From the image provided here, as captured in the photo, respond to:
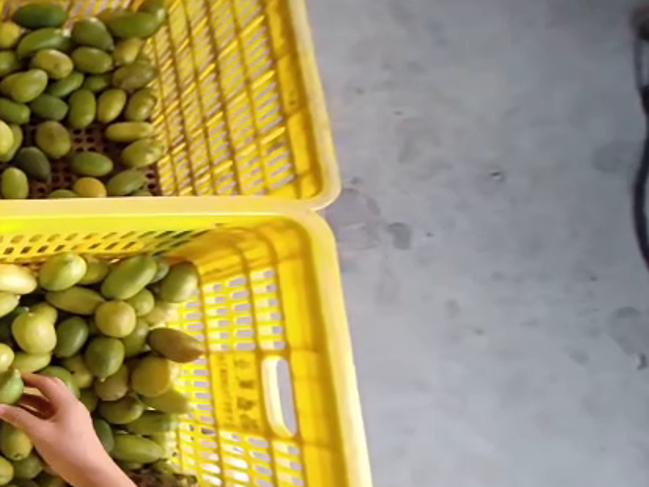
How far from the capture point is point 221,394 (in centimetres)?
53.6

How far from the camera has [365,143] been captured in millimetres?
1042

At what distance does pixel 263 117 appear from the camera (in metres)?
0.629

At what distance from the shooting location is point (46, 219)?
0.355m
